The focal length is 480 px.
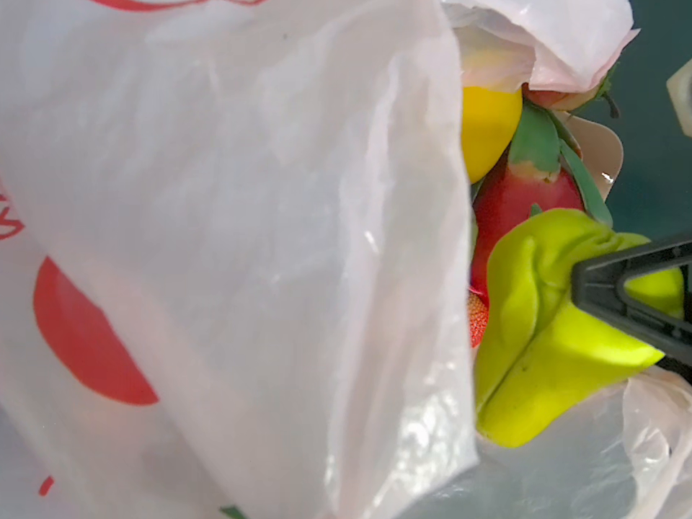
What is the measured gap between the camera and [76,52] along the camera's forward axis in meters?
0.092

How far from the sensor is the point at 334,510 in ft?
0.266

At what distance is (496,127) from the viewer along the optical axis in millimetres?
302

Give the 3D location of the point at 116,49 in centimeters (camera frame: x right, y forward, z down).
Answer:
(-4.7, 9.3, -4.0)

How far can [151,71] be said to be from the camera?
91 mm

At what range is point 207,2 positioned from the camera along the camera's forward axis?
0.101m

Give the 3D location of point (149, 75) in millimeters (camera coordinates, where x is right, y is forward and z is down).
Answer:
(-39, 90, -34)

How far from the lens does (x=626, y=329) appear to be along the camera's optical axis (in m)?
0.190

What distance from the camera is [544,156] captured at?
325 mm

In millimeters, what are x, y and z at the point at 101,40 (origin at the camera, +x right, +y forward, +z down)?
(-50, 93, -42)

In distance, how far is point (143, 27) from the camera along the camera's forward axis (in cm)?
9.5

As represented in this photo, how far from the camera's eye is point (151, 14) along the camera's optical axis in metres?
0.097
